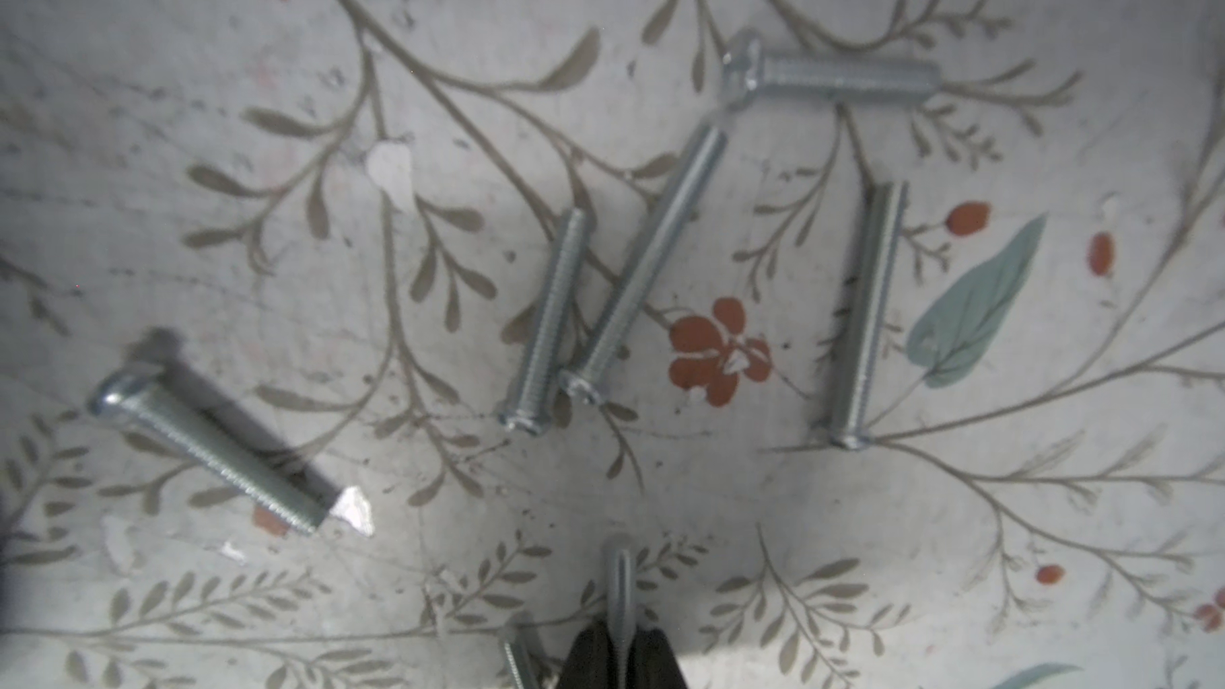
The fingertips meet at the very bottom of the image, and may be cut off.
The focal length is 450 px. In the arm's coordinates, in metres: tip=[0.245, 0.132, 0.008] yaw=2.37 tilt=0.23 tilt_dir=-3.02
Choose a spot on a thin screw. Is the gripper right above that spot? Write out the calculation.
Thin screw: pixel (581, 377)
Going straight down, the gripper lands at: (629, 653)
Offset right in the image ≈ -0.009 m
Offset up in the image ≈ 0.057 m
Image right, in the arm's axes = (cos(yaw), sin(yaw)) = (cos(2.37), sin(2.37)) = (-0.717, 0.697)
Image up, in the arm's axes = (-sin(yaw), cos(yaw)) = (-0.697, -0.717)
Move = offset right × image right + offset up × image up = -0.009 × (-0.717, 0.697) + 0.057 × (-0.697, -0.717) = (-0.033, -0.047) m
Target = tip + move = (0.245, 0.132) + (-0.033, -0.047) = (0.212, 0.085) m
Distance to move = √((-0.033)² + (-0.047)²) = 0.057 m
Lined up (within 0.02 m)? 0.057 ≥ 0.02, so no
